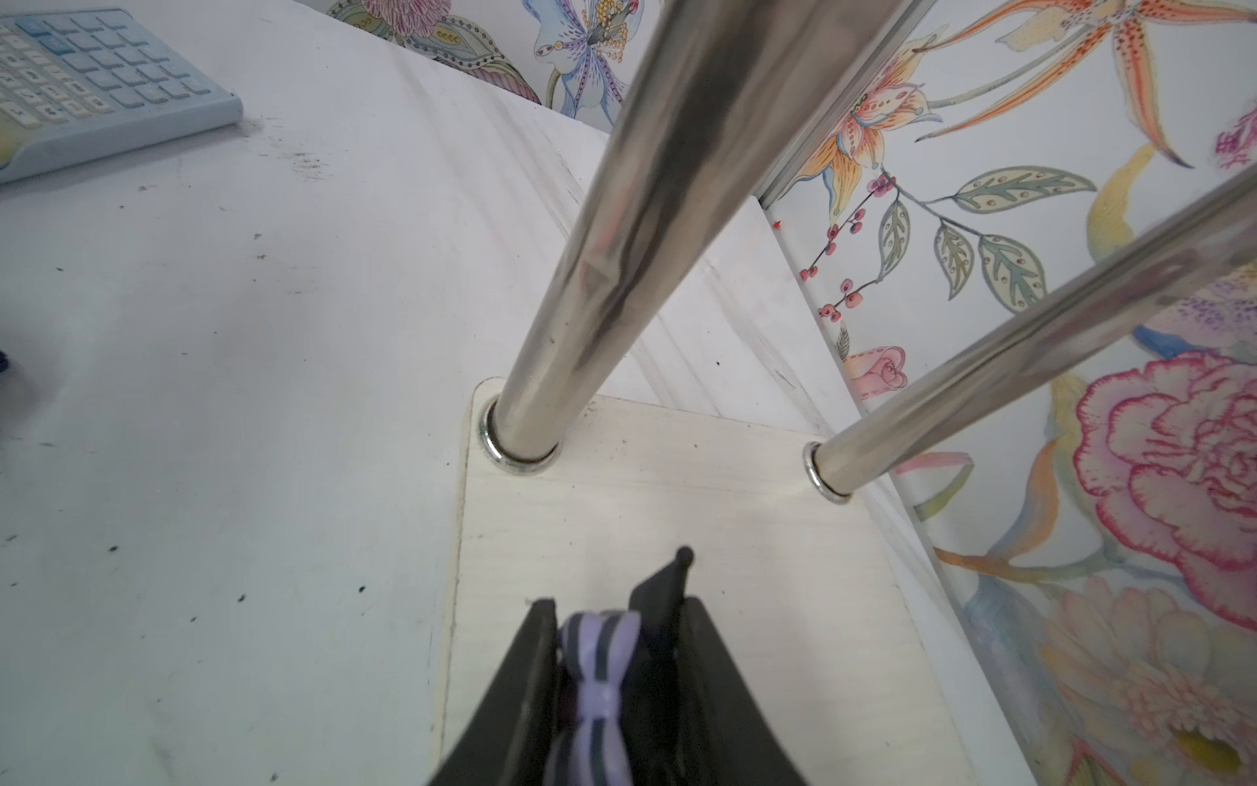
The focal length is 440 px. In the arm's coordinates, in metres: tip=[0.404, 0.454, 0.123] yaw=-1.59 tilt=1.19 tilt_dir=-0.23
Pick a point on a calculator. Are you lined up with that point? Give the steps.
Calculator: at (98, 91)
Going straight down, the gripper lands at: (607, 621)
Offset right in the picture ≈ -0.223 m
Offset up in the picture ≈ 0.211 m
Picture right, in the arm's axes = (cos(yaw), sin(yaw)) = (cos(-1.59), sin(-1.59)) = (-0.019, -1.000)
Picture up, in the arm's axes = (-sin(yaw), cos(yaw)) = (1.000, -0.019)
Move = offset right · picture right + offset up · picture up = -0.223 · (-0.019, -1.000) + 0.211 · (1.000, -0.019) = (0.215, 0.219) m
Goal = tip + move = (0.404, 0.454) + (0.215, 0.219) = (0.619, 0.673) m
Distance to move = √(0.215² + 0.219²) = 0.307 m
Lined up (within 0.02 m)? 0.307 ≥ 0.02, so no
